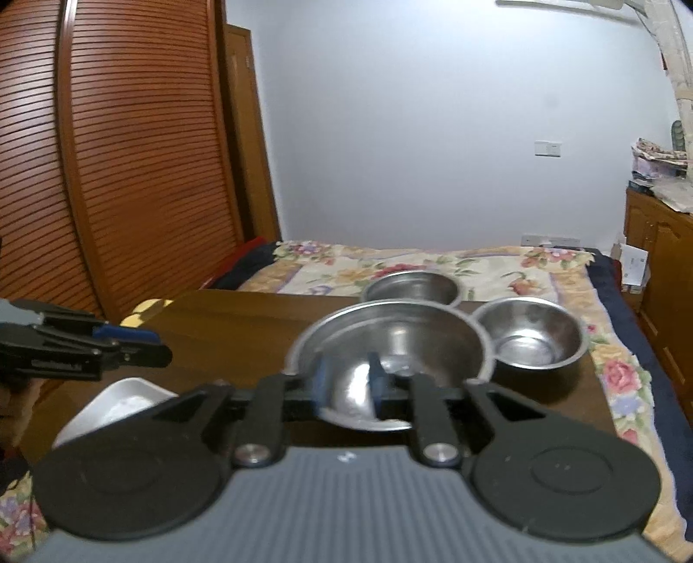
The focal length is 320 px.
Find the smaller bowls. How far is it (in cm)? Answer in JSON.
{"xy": [412, 286], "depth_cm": 42.1}
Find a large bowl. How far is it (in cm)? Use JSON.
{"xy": [394, 342], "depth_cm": 29.7}
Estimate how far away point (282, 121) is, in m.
2.095
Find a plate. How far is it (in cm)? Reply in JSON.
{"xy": [121, 398], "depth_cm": 28.1}
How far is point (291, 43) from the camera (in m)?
1.796
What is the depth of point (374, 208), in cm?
213.8
